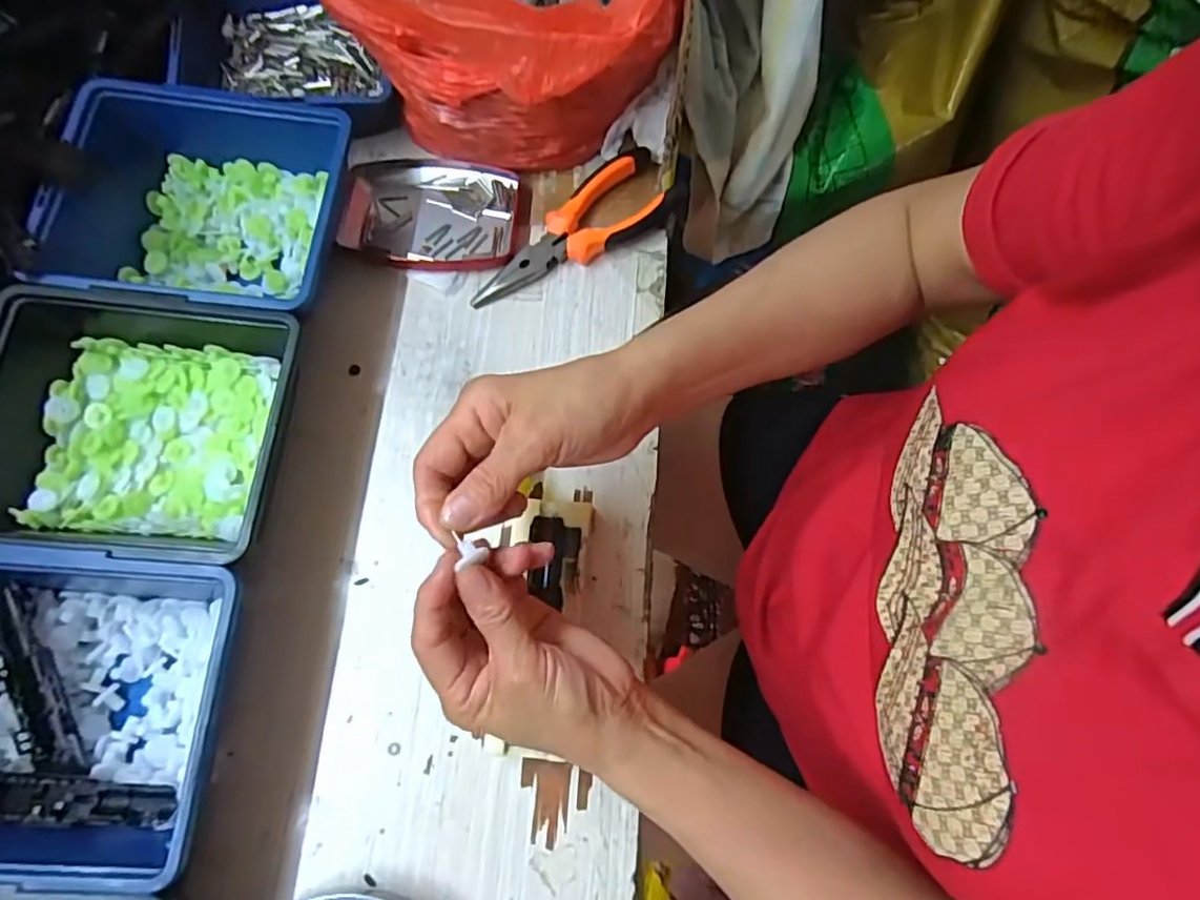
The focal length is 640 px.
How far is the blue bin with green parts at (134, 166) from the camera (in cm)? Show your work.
Edge pixels: (40, 188), (333, 231)
Actual span across the view: about 19.1 cm
Span in the image = sqrt((333 - 40)^2 + (231 - 188)^2) = 296 px
Distance = focal length * actual span / span in the image = 640 * 19.1 / 296 = 41.3 cm
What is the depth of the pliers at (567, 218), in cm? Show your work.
Edge pixels: (471, 300), (689, 192)
Actual span across the view: about 16.6 cm
Span in the image = sqrt((689 - 471)^2 + (300 - 192)^2) = 243 px
Distance = focal length * actual span / span in the image = 640 * 16.6 / 243 = 43.7 cm
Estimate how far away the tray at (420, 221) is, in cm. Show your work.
Edge pixels: (346, 198), (528, 222)
Actual span across the view: about 13.0 cm
Span in the image = sqrt((528 - 346)^2 + (222 - 198)^2) = 184 px
Distance = focal length * actual span / span in the image = 640 * 13.0 / 184 = 45.2 cm
